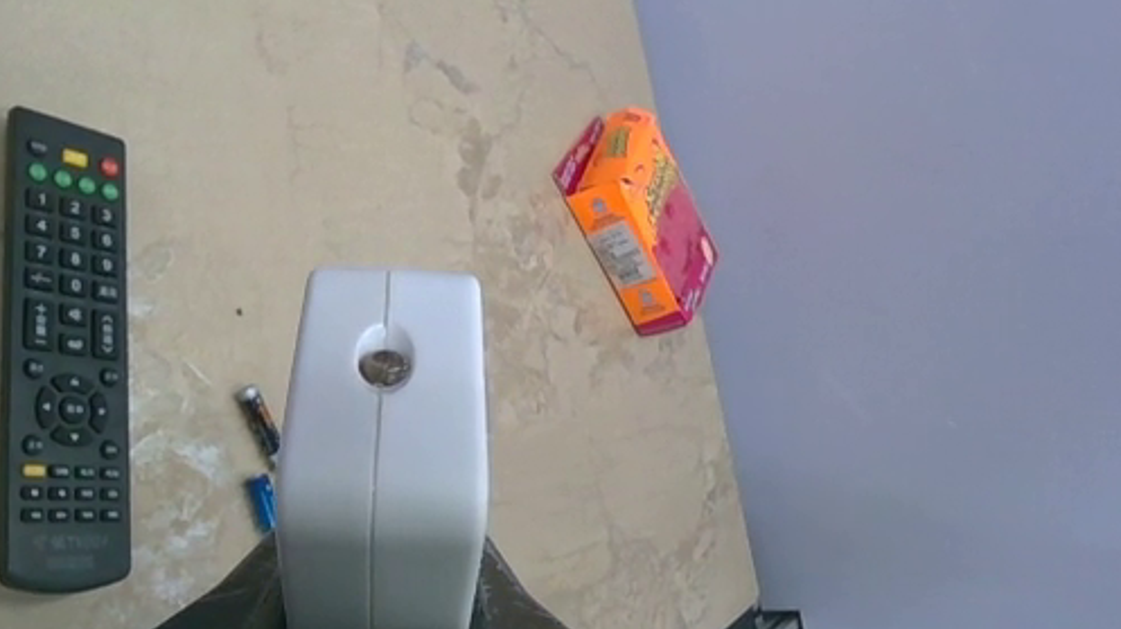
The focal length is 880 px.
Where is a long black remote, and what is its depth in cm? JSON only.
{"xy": [64, 400], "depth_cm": 32.2}
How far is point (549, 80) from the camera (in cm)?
65.5
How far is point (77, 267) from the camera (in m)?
0.338
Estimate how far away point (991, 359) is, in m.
0.683
